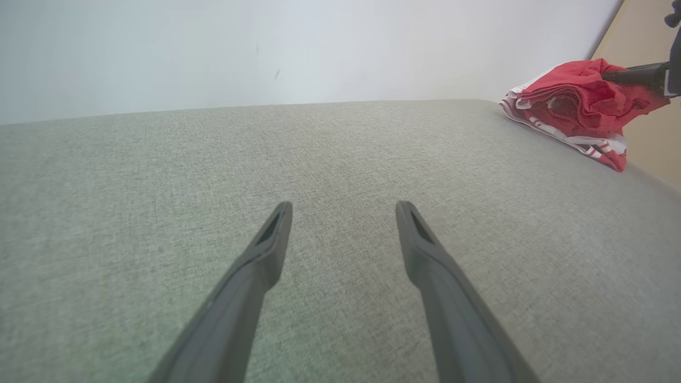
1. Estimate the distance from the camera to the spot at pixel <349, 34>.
roughly 466 mm
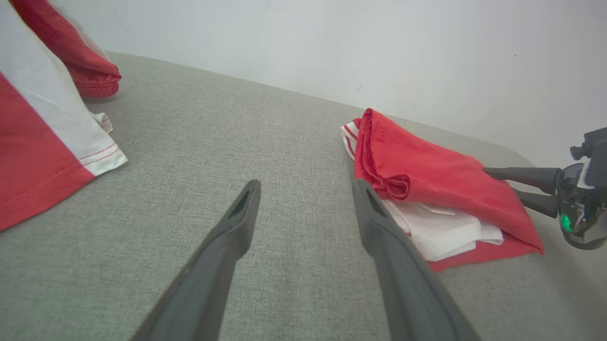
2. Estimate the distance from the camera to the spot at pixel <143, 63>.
roughly 362 mm
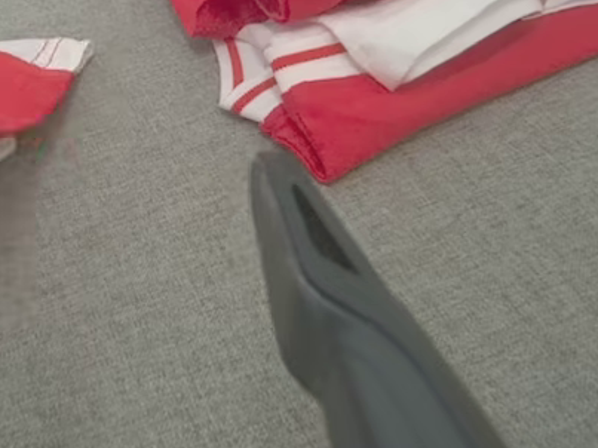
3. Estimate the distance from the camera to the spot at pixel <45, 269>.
roughly 200 mm
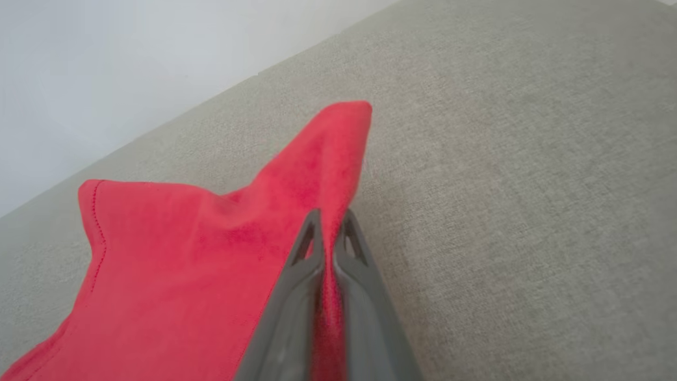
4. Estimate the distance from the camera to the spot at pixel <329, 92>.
roughly 282 mm
